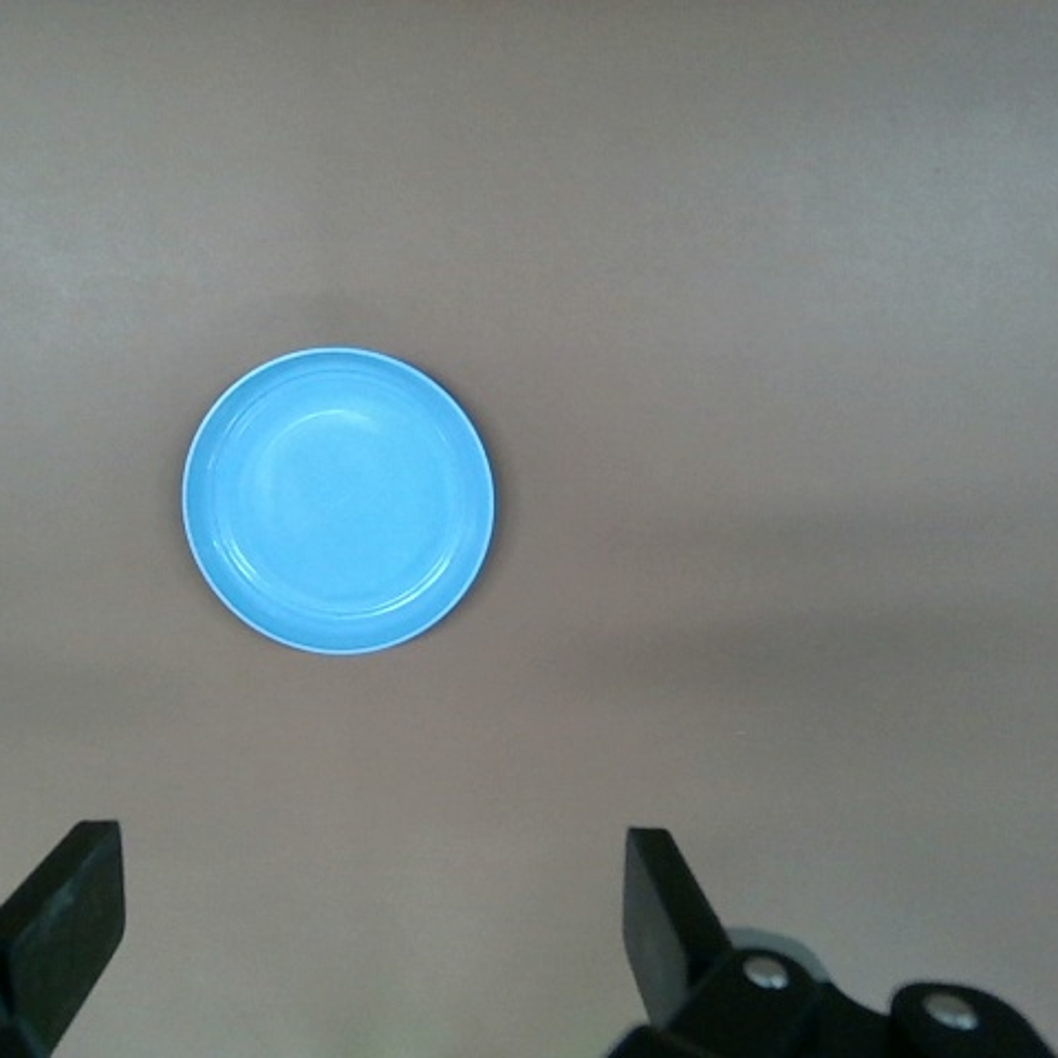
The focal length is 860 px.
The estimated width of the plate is 19.9 centimetres.
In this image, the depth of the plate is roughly 56.3 centimetres.
